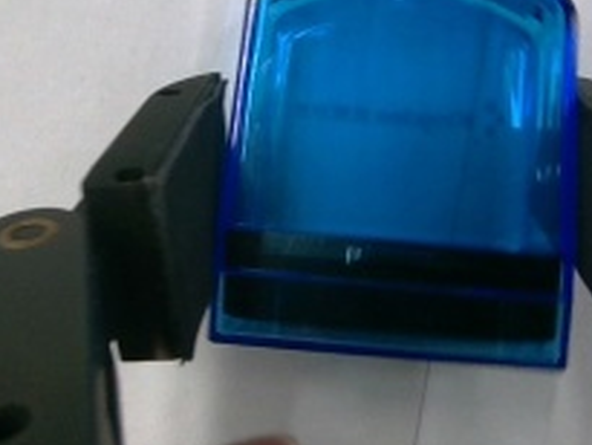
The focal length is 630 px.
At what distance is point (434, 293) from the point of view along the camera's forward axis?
83 mm

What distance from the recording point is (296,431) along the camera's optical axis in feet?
0.364

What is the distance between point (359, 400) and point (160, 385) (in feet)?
0.114

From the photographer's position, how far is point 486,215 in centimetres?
8.4

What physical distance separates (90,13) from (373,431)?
0.290 ft

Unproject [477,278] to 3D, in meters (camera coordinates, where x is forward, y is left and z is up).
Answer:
(0.083, -0.025, -0.008)

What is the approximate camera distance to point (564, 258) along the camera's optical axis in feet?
0.274

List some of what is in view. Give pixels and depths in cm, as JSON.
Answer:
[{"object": "small translucent blue box", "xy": [399, 143], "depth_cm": 8.4}]

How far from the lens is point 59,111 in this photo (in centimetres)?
11.3

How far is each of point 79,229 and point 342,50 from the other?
4.1 cm

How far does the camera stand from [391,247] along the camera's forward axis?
83 mm

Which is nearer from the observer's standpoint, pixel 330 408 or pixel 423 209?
pixel 423 209

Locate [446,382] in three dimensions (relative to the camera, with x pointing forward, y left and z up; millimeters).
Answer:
(108, -26, -28)

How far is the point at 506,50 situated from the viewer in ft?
0.275

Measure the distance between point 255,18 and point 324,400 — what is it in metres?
0.064

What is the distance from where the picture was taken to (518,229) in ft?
0.274
